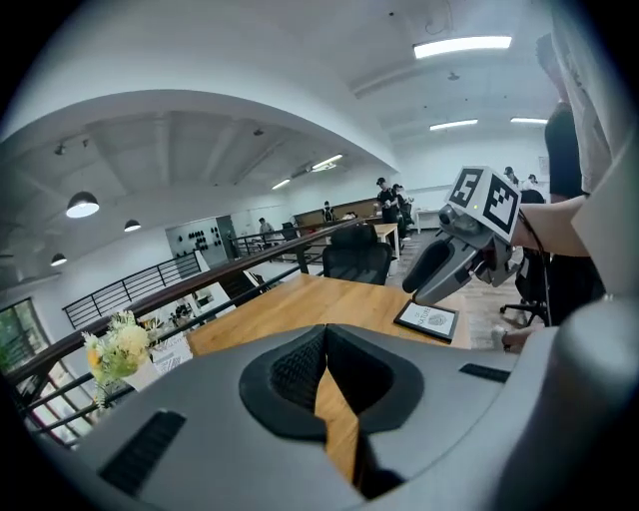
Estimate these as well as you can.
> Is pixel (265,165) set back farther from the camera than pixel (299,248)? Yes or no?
yes
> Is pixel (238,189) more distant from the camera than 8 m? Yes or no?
no
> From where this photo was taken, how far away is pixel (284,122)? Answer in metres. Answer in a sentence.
The distance between the lens and pixel (284,122) is 1.19 m.
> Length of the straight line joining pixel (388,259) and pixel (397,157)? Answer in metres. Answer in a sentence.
In the real scene, pixel (388,259) and pixel (397,157) are separated by 5.09 m, point to point.
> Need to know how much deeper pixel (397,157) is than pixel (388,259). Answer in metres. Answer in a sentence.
The range offset of pixel (397,157) beyond pixel (388,259) is 3.31 m.
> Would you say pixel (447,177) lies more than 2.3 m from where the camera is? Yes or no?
yes
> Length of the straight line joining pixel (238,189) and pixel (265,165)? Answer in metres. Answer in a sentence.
A string stretched from pixel (238,189) to pixel (265,165) would measure 1.83 m.
